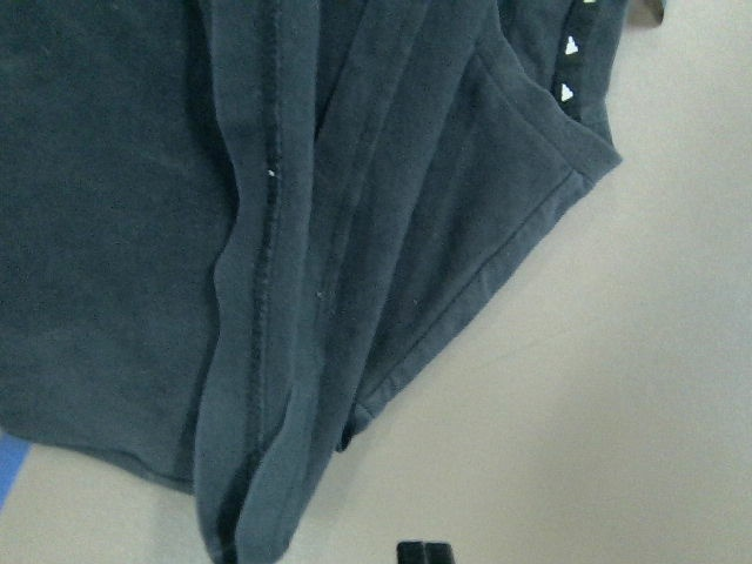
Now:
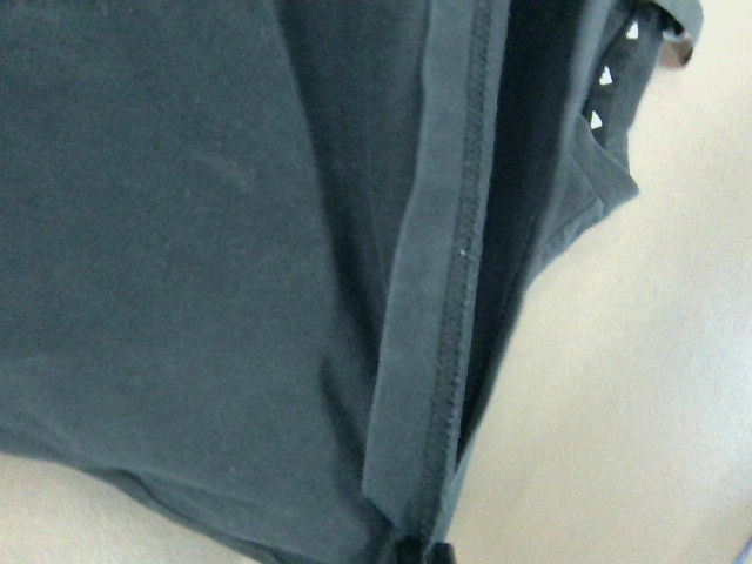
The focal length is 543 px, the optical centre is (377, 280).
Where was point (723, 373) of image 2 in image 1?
out of view
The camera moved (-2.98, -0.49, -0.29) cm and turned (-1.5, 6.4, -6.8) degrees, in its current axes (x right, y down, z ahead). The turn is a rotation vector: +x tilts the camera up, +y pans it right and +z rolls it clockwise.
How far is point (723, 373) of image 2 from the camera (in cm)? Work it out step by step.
In image 1: out of view, so can't triangulate
Depth by eye ~ 29.0 cm
